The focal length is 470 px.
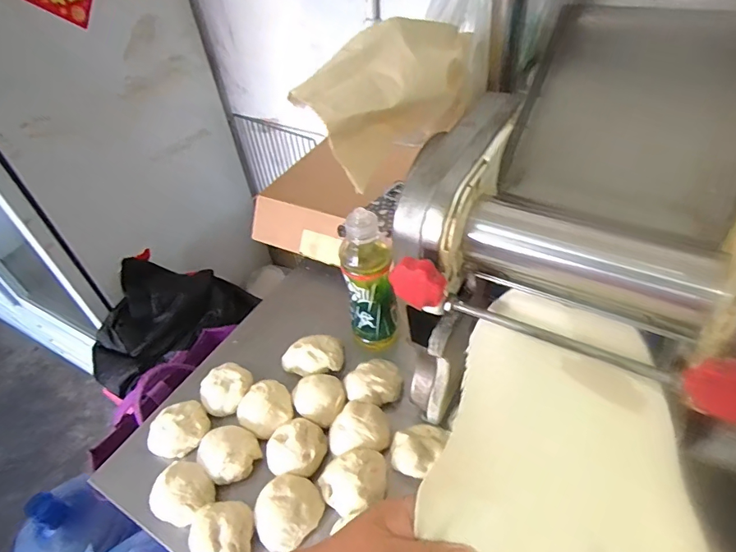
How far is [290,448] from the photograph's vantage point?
22.45 inches

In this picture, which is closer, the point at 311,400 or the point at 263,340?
the point at 311,400

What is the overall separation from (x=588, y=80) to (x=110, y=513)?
114.8 cm

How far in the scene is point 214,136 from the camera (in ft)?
4.194

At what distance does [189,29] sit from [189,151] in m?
0.296

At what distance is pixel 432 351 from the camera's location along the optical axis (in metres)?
0.492

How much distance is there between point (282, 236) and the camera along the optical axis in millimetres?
911

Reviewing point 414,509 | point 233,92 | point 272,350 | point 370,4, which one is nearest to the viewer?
point 414,509

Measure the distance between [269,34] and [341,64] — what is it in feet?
2.735

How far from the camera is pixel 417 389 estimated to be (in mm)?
577

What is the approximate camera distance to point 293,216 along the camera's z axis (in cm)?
91.8

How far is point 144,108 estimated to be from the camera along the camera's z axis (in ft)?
3.523

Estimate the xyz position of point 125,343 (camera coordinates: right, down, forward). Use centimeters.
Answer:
(-53.2, 14.8, 103.1)

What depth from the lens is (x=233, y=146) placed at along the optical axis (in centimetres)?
134.6

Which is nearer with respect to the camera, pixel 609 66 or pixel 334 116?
pixel 334 116

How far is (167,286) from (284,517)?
728 mm

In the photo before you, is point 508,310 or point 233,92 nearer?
point 508,310

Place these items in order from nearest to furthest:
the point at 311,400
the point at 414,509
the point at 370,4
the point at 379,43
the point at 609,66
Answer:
1. the point at 414,509
2. the point at 379,43
3. the point at 609,66
4. the point at 311,400
5. the point at 370,4

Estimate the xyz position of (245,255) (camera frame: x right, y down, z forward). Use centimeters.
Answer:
(-37.8, -6.2, 145.1)

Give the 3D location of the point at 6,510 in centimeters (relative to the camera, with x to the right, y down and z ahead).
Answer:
(-102.8, 66.8, 134.1)

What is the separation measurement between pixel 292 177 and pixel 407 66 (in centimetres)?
54.0

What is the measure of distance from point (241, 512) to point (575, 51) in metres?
0.606

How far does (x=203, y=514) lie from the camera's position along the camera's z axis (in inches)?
21.02
